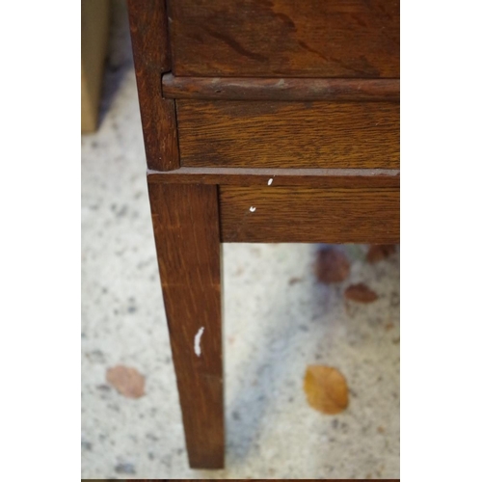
Distance, the fallen leaf near (326, 388) to the spot at (354, 169)?
about 0.401 m
Distance, the spot at (367, 232) to the spot at (302, 83)?
about 0.139 m
Tell me the distance between the camera and the fallen leaf near (326, 388).
about 0.986 m
